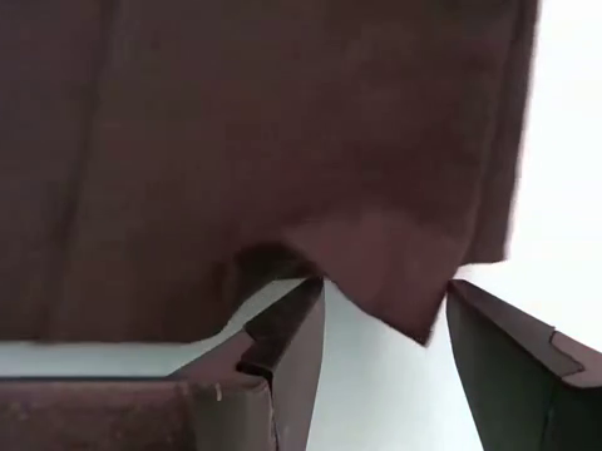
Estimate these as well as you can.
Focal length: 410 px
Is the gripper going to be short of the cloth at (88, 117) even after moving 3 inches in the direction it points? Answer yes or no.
no

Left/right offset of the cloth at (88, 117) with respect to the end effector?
Maybe 4 inches left.

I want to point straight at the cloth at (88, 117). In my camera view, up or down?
Head up to aim at the cloth at (88, 117).

